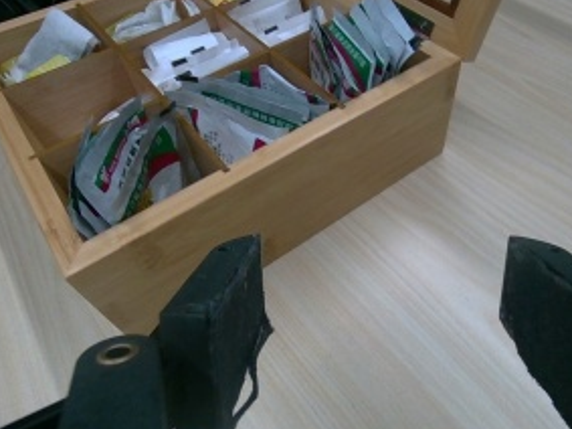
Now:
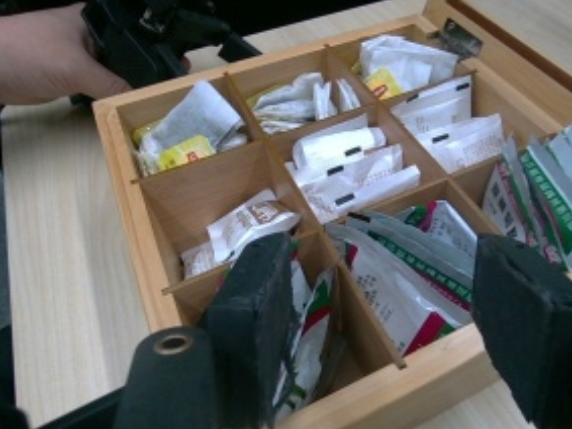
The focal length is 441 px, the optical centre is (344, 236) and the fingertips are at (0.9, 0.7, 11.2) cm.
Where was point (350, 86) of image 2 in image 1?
[193, 2]
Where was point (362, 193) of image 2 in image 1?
[198, 70]
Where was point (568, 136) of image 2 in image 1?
[363, 5]
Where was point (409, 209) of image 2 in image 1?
[235, 73]
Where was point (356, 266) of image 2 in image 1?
[200, 126]
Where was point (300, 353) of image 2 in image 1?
[156, 191]
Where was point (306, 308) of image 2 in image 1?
[150, 148]
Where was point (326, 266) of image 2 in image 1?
[165, 117]
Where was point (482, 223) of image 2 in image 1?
[305, 82]
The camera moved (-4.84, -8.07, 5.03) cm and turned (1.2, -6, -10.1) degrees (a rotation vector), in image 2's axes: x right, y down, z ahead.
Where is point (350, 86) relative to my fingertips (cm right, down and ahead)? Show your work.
In image 1: (193, 2)
Lens distortion: small
Corrected for the turn = (193, 2) rotated by (-1.2, 6, 10.1) degrees = (285, 1)
Disparity in y = 1 - 86 = -85 px
Pixels from centre = 1 - 236 = -235 px
Depth = (focal length * move down - pixels from centre * move ahead) / disparity = (441 * (-8.07) - (-235) * 5.03) / (-85) = (-3558.87 - (-1182.05)) / (-85) = -2376.82 / (-85) = 28.0 cm
Right of the camera = (x - centre x) * depth / focal length = (350 - 344) * 28.0 / 441 = 0.4 cm
Down from the camera = (y - centre y) * depth / focal length = (86 - 236) * 28.0 / 441 = -9.5 cm
Offset = (right, down, depth) - fingertips = (0.4, -9.5, 28.0) - (0.9, 0.7, 11.2) = (-0.5, -10.2, 16.8) cm
Would closing now pinch that exact spot? no
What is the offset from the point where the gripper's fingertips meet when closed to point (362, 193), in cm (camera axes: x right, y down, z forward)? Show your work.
In image 1: (198, 70)
Lens distortion: small
Corrected for the turn = (198, 70) rotated by (-1.2, 6, 10.1) degrees = (278, 66)
Disparity in y = 66 - 193 = -127 px
Pixels from centre = 66 - 236 = -170 px
Depth = (focal length * move down - pixels from centre * move ahead) / disparity = (441 * (-8.07) - (-170) * 5.03) / (-127) = (-3558.87 - (-855.1)) / (-127) = -2703.77 / (-127) = 21.3 cm
Right of the camera = (x - centre x) * depth / focal length = (362 - 344) * 21.3 / 441 = 0.9 cm
Down from the camera = (y - centre y) * depth / focal length = (193 - 236) * 21.3 / 441 = -2.1 cm
Offset = (right, down, depth) - fingertips = (0.9, -2.1, 21.3) - (0.9, 0.7, 11.2) = (0.0, -2.8, 10.1) cm
Would closing now pinch that exact spot? no
